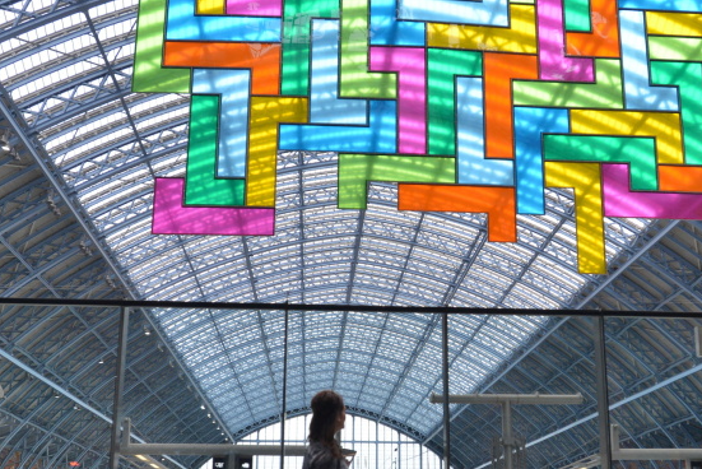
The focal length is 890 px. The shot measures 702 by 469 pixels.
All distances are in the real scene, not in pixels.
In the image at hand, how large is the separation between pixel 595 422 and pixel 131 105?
23.8m

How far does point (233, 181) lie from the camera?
10409mm

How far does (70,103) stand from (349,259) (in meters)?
18.1

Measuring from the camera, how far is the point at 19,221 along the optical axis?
29695mm

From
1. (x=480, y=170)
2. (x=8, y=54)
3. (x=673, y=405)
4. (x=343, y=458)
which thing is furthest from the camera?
(x=8, y=54)

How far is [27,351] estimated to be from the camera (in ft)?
25.8

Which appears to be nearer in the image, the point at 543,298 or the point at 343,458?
the point at 343,458

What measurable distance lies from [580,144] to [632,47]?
4.80 ft

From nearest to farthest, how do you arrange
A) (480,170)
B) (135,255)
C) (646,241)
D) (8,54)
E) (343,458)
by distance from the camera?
1. (343,458)
2. (480,170)
3. (8,54)
4. (646,241)
5. (135,255)

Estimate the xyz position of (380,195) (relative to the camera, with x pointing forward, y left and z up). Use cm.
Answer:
(3646, -122, 155)

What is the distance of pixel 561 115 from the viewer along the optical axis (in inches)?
417

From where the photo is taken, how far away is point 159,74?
10.6 meters

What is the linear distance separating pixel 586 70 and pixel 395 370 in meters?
4.83

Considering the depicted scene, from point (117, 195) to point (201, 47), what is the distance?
78.9 ft

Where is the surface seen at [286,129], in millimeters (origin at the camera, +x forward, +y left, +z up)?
(10562, 736, 1204)

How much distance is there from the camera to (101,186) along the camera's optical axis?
32.5m

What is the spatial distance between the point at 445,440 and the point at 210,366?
8.83 feet

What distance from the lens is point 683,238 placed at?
104 ft

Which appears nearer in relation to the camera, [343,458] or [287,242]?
[343,458]

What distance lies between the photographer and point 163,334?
932cm

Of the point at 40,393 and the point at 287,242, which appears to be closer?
the point at 40,393

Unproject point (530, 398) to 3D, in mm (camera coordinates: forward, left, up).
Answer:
(7520, -1548, -1410)

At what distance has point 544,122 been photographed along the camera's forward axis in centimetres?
1061
